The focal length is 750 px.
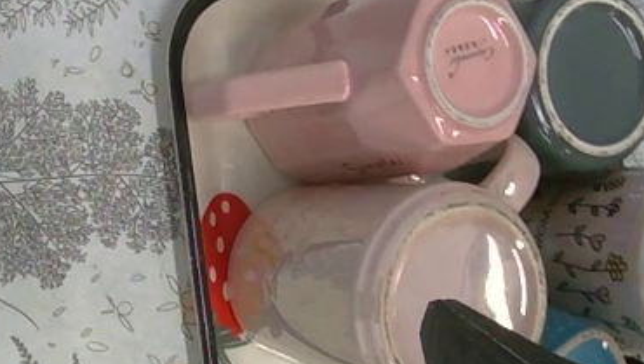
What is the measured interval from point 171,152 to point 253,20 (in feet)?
0.240

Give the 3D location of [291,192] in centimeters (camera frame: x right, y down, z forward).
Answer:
(-1.5, 0.5, 35.0)

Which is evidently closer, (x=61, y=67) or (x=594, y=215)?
(x=61, y=67)

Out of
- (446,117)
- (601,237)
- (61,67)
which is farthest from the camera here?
(601,237)

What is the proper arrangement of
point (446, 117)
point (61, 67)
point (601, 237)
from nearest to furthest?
point (446, 117) < point (61, 67) < point (601, 237)

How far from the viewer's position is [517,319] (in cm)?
28.1

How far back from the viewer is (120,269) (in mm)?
328

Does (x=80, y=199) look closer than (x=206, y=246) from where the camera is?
Yes

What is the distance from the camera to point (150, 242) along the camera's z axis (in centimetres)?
33.6

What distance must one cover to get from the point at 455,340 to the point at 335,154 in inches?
7.43

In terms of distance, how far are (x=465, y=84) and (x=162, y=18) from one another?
5.69 inches

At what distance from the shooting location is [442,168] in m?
0.298

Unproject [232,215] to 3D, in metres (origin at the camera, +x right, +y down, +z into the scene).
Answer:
(-0.043, 0.016, 0.352)

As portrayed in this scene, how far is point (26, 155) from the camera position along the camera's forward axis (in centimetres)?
31.0

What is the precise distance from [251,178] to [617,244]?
0.161m

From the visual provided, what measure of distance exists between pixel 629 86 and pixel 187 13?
0.199 m

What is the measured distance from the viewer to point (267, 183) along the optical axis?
361mm

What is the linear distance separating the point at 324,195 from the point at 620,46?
0.493ft

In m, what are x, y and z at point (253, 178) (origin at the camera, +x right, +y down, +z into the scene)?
(-0.034, -0.001, 0.358)

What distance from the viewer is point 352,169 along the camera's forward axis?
1.064 ft

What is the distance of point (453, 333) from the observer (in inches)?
5.34

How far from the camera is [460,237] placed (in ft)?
0.881
